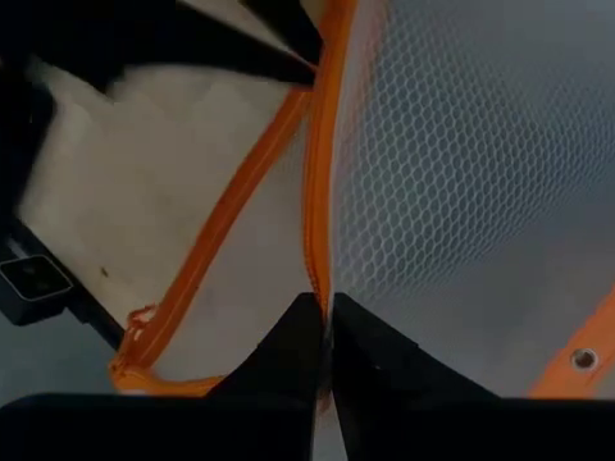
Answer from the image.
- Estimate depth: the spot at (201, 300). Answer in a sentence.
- The z-distance from the camera to the spot at (201, 300) is 0.302 metres.
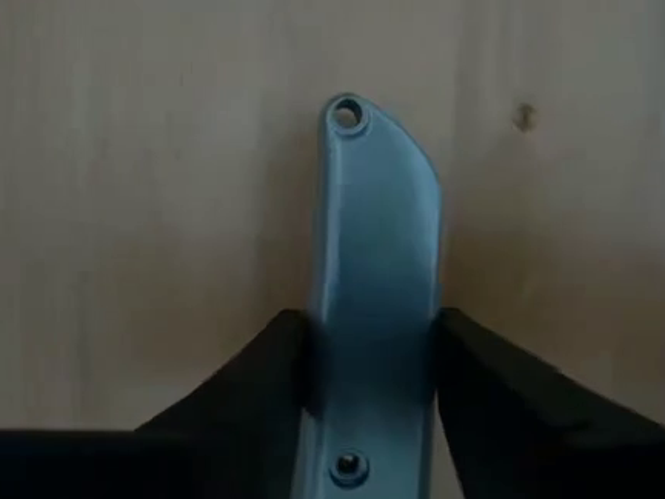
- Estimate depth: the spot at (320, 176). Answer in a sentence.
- The z-distance from the camera to the spot at (320, 176) is 0.097 metres.
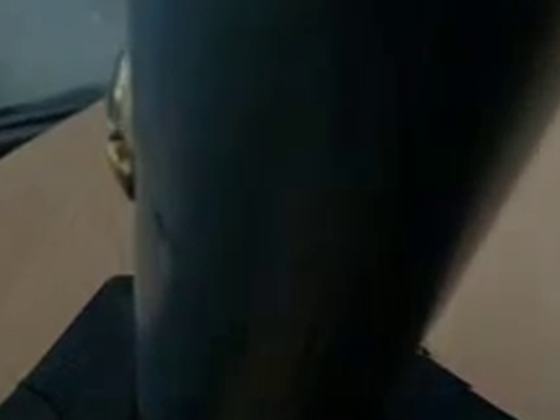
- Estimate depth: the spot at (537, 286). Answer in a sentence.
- The z-distance from the camera to the spot at (537, 286) is 0.276 metres.
